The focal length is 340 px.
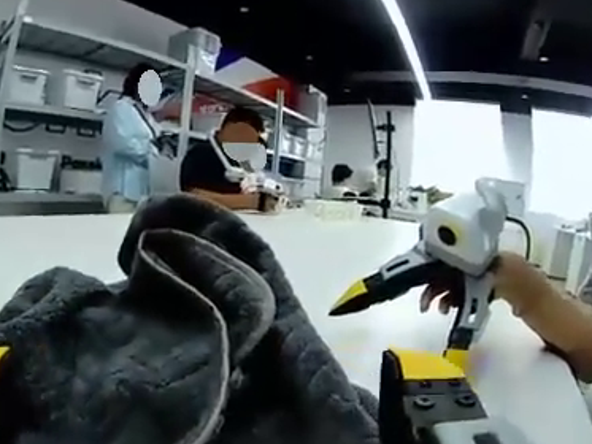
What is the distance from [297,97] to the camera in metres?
5.743

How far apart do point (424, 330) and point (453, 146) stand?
6.332m

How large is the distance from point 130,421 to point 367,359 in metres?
0.226

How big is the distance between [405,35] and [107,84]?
10.824 feet

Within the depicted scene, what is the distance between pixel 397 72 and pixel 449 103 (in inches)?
53.66

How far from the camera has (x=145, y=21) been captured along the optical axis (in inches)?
107.02

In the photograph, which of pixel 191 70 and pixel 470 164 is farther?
pixel 470 164

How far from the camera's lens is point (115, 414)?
0.451ft

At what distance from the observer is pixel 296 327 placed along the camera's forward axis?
0.203 meters

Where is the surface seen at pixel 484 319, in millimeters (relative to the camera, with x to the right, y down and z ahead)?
(179, 88, 263)

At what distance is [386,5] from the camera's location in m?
2.711

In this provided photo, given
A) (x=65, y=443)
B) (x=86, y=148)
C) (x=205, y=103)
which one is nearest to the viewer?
(x=65, y=443)

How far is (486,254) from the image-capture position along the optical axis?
0.279 meters

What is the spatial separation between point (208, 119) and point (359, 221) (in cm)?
209.2

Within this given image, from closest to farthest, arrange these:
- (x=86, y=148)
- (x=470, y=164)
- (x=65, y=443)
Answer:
1. (x=65, y=443)
2. (x=86, y=148)
3. (x=470, y=164)

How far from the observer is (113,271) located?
44.3cm

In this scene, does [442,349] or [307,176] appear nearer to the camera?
[442,349]

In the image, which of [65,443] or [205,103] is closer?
[65,443]

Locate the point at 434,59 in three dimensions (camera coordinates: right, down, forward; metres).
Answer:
(2.417, -2.522, 4.686)

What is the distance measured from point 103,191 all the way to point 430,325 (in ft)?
6.053

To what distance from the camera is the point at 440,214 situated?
0.963 ft

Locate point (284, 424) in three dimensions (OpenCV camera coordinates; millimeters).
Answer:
(0, 115, 166)

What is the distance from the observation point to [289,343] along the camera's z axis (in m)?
0.192
